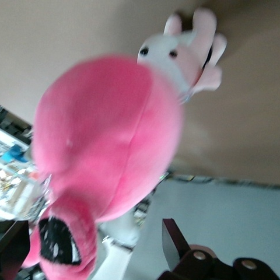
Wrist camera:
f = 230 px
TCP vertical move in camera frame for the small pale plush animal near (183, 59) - Up.
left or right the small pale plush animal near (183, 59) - Right.
